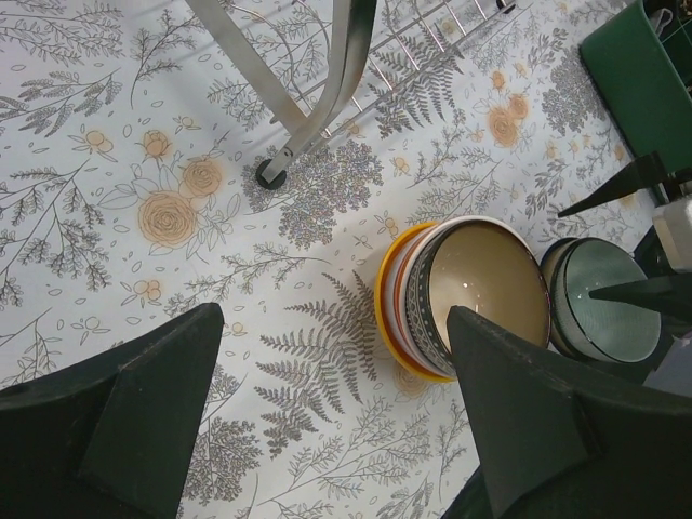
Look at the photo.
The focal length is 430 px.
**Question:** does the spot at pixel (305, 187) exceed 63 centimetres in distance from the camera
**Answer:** No.

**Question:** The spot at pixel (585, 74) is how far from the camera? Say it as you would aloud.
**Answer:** Fifty-five centimetres.

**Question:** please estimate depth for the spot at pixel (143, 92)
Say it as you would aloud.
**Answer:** Thirty-one centimetres.

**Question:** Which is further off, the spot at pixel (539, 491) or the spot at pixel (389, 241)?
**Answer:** The spot at pixel (389, 241).

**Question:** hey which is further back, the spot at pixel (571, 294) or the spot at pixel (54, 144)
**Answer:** The spot at pixel (571, 294).

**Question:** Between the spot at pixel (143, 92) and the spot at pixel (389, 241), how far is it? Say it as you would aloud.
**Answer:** Twenty-three centimetres.

